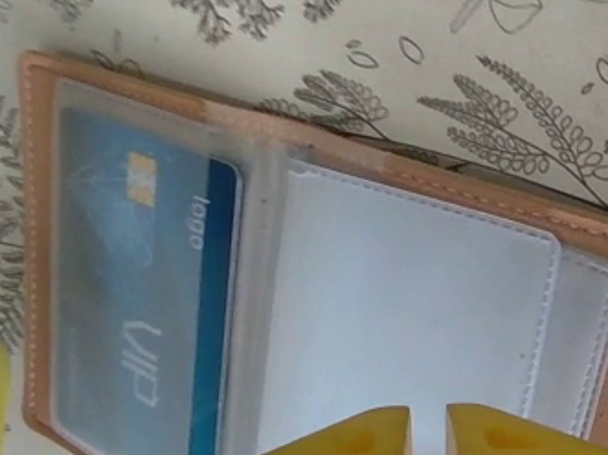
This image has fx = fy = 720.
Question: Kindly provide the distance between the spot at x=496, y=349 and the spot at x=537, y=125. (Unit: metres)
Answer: 0.041 m

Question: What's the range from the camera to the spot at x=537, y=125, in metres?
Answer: 0.113 m

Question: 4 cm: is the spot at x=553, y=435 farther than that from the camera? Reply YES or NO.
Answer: YES

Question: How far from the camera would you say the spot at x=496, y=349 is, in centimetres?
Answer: 12.8 cm

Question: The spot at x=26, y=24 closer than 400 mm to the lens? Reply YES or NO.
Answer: YES

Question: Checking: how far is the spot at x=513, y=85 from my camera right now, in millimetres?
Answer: 114 mm

